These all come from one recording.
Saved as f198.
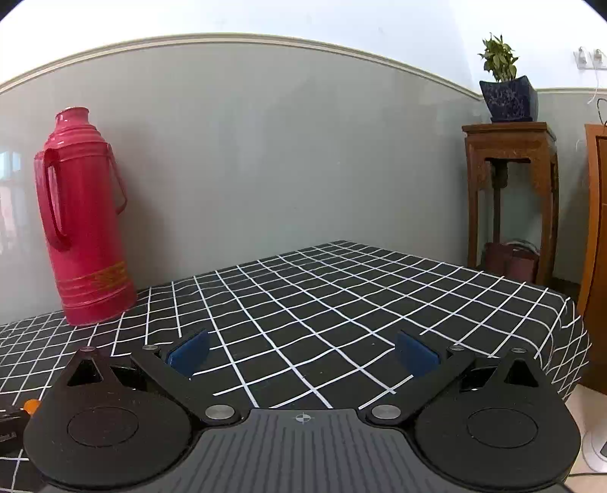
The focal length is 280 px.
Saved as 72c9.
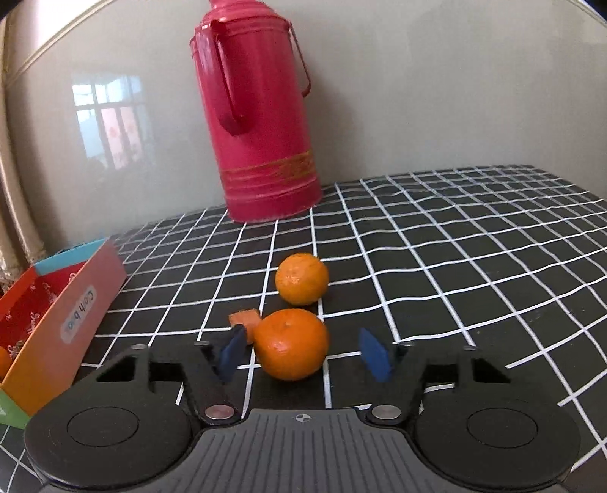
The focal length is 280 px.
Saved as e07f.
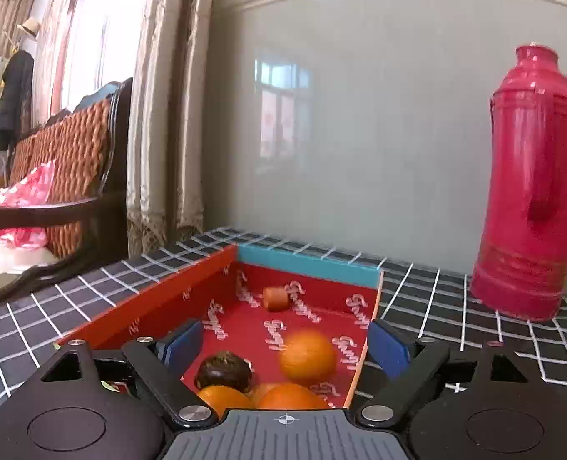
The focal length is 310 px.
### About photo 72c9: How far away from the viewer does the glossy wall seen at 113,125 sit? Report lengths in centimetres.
42.6 cm

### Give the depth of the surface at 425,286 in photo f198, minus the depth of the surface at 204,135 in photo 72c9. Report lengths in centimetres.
-7.5 cm

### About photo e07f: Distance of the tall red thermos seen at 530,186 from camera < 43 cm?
yes

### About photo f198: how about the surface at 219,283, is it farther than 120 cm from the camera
no

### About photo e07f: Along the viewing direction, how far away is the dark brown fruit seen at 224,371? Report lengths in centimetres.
18.9 cm

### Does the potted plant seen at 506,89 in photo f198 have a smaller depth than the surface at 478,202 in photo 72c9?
no

